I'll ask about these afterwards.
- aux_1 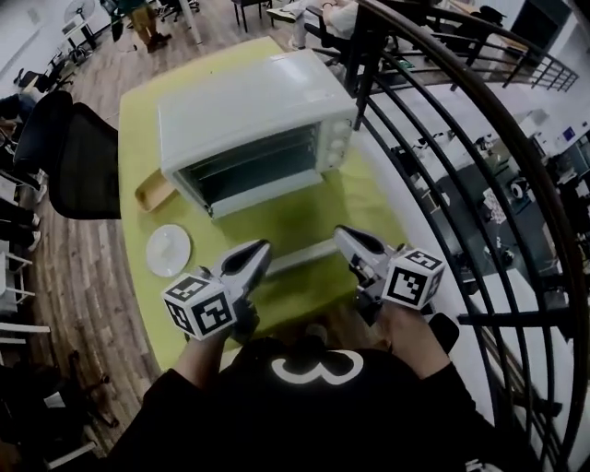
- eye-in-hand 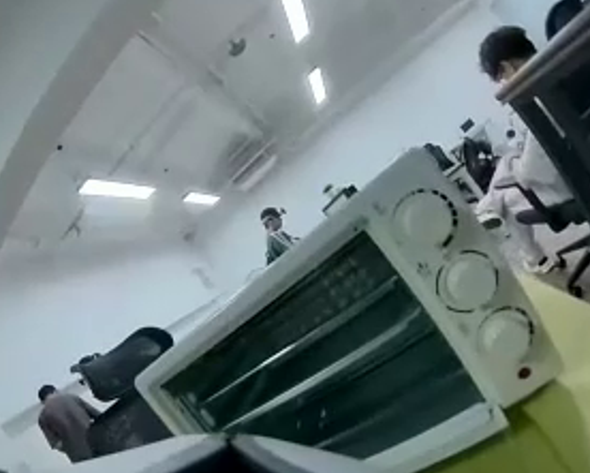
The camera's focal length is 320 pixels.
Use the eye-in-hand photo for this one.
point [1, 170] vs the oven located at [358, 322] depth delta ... 30 in
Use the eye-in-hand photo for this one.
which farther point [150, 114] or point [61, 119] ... Point [150, 114]
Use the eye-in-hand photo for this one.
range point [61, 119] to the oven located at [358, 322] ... 59 in
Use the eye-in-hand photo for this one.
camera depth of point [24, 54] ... 40 in
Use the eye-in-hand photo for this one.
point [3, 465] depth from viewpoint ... 57 in
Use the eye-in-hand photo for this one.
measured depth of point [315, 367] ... 14 in
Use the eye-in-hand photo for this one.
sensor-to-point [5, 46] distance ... 41 in
